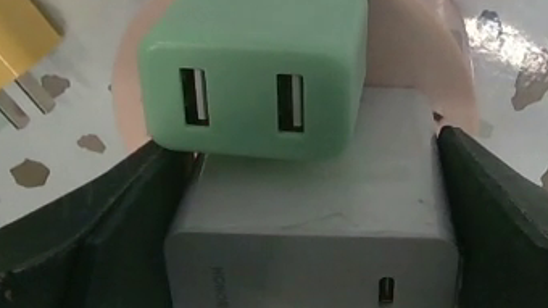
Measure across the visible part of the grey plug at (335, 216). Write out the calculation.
Real size ≈ 5.0 cm
Edge pixels: (178, 216), (448, 216)
Size in pixels = 448 - 178 = 270 px
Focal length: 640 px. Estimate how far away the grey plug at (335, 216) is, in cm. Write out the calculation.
Depth = focal length · real size / size in pixels = 640 · 5.0 / 270 = 11.9 cm
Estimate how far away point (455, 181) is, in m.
0.13
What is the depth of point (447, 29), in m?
0.15
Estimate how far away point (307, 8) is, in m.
0.12
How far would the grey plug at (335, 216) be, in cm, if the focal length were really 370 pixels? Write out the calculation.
Depth = focal length · real size / size in pixels = 370 · 5.0 / 270 = 6.9 cm
